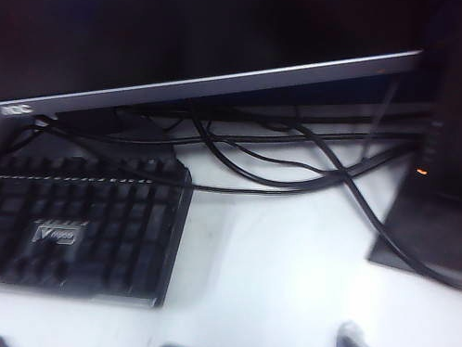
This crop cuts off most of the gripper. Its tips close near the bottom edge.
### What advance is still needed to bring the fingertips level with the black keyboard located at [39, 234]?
24.1 centimeters

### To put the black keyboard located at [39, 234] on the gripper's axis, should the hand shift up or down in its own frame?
down

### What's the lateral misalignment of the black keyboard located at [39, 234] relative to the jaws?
left by 15.6 centimeters

